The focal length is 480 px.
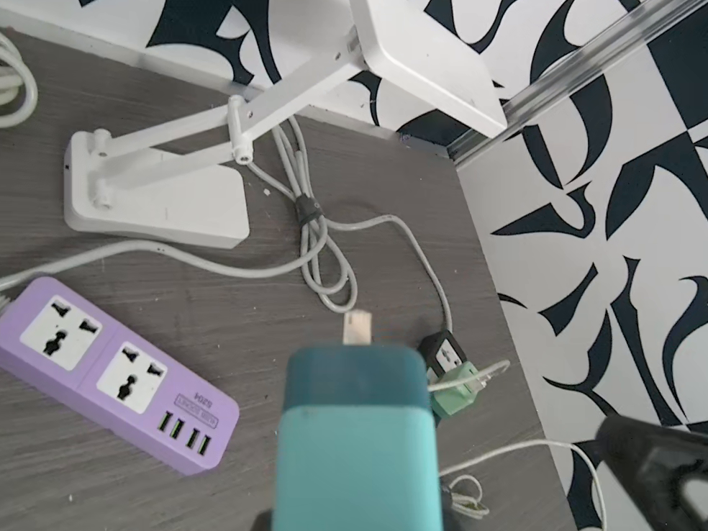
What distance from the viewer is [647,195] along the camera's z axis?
66.0 centimetres

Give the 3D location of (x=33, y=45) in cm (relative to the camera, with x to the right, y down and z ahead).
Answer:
(-25.7, -16.5, 38.3)

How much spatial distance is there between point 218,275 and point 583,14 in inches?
22.02

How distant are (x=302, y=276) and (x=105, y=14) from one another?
287mm

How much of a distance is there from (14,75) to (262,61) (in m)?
0.26

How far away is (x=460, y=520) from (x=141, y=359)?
1.233 feet

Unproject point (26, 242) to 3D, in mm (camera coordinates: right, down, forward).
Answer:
(-224, -15, 327)

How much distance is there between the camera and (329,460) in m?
0.07

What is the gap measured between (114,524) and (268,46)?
443mm

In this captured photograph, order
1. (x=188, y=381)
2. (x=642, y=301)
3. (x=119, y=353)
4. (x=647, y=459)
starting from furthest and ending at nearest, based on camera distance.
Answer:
(x=642, y=301)
(x=188, y=381)
(x=119, y=353)
(x=647, y=459)

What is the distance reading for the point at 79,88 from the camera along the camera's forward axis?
1.300 feet

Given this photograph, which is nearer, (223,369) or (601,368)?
(223,369)

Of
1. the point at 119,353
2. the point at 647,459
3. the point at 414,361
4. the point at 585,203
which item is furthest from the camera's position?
the point at 585,203

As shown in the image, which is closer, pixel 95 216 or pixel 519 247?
pixel 95 216

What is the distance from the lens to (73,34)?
420 millimetres

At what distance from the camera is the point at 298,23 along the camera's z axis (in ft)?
1.69

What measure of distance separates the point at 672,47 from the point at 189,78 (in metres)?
0.60

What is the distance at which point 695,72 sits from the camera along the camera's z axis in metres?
0.62

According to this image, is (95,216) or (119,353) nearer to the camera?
(119,353)

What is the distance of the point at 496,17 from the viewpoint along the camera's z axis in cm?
59.4

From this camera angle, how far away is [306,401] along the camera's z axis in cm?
7.5

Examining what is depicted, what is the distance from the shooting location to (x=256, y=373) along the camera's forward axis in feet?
1.35

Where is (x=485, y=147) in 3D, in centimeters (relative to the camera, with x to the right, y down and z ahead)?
(21.8, -18.4, 80.8)
